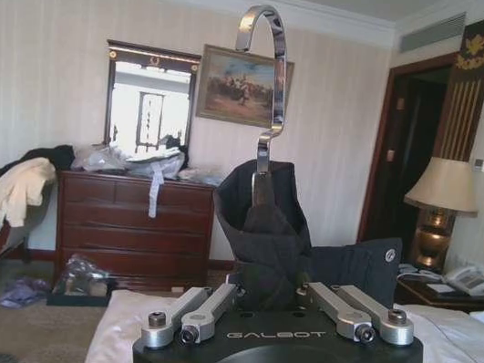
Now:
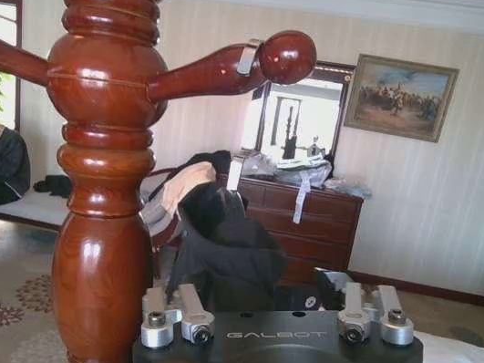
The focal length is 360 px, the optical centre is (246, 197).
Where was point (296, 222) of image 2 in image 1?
[152, 215]
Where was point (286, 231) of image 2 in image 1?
[142, 226]
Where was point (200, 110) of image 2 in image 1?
[33, 101]
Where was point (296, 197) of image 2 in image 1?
[149, 190]
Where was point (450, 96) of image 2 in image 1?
[289, 87]
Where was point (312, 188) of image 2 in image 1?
[165, 179]
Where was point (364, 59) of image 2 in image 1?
[209, 50]
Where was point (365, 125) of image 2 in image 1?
[215, 115]
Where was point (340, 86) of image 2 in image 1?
[188, 75]
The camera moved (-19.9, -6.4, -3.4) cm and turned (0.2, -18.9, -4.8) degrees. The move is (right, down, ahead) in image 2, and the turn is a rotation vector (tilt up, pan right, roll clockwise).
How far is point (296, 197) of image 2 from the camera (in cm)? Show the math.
Same point in image 1: (149, 190)
Lens distortion: small
With the camera's turn undone = (149, 190) rotated by (-0.2, 18.9, 4.8) degrees = (271, 189)
Shift in x = 271 - 296 = -25 px
Pixels from centre = 271 - 246 = 25 px
Depth = (focal length * move right - pixels from centre * move ahead) / shift = (360 * (-19.9) - 25 * (-3.4)) / (-25) = (-7164 - (-85)) / (-25) = -7079 / (-25) = 283.2 cm
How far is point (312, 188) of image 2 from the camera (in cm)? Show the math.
Same point in image 1: (165, 179)
Lens distortion: small
With the camera's turn undone = (165, 179) rotated by (-0.2, 18.9, 4.8) degrees = (287, 179)
Shift in x = 287 - 312 = -25 px
Pixels from centre = 287 - 246 = 41 px
Depth = (focal length * move right - pixels from centre * move ahead) / shift = (360 * (-19.9) - 41 * (-3.4)) / (-25) = (-7164 - (-139.4)) / (-25) = -7024.6 / (-25) = 281.0 cm
